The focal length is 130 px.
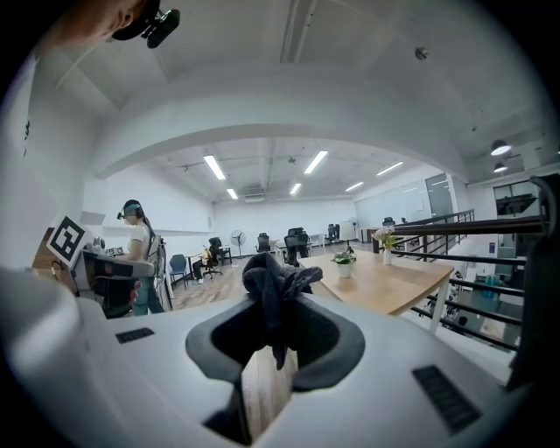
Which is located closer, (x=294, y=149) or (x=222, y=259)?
(x=294, y=149)

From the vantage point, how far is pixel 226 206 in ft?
17.995

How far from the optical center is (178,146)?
3.565 feet

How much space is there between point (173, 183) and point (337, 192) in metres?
6.326

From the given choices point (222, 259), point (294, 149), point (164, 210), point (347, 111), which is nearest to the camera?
point (347, 111)

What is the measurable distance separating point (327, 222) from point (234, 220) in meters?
4.168

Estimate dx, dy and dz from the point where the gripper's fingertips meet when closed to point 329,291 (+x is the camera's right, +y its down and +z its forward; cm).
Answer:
(28.9, 31.5, 57.4)

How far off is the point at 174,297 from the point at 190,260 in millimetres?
1513

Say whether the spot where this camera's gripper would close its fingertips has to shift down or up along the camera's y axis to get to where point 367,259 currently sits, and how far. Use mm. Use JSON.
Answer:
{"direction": "down", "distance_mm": 250}

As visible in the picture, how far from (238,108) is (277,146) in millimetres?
2633

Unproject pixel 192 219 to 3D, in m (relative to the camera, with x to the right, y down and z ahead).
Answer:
(-3.024, -0.266, 4.105)

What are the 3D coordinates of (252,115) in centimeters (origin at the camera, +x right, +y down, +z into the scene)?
(-26.4, -109.2, 105.6)

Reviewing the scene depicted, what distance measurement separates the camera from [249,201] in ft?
18.174

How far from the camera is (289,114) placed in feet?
3.627

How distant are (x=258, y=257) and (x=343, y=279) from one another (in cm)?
84.4

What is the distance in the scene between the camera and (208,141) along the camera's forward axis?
1154 millimetres

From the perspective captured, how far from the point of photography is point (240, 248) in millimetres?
5497

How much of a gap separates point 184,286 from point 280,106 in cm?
398.5

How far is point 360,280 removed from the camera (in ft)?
2.307

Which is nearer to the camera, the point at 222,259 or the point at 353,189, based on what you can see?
the point at 222,259

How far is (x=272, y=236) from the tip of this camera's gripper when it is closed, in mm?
5550

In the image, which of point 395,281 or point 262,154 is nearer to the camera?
point 395,281

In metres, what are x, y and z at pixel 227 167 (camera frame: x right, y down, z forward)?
(-1.620, -1.866, 3.814)

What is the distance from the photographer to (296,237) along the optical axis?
2.720 m

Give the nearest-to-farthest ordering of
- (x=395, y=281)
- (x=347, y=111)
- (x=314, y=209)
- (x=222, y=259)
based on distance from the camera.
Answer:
(x=395, y=281)
(x=347, y=111)
(x=222, y=259)
(x=314, y=209)

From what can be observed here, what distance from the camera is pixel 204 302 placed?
6.611ft

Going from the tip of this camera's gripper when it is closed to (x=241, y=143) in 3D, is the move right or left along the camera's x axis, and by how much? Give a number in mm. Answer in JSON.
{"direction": "left", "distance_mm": 899}
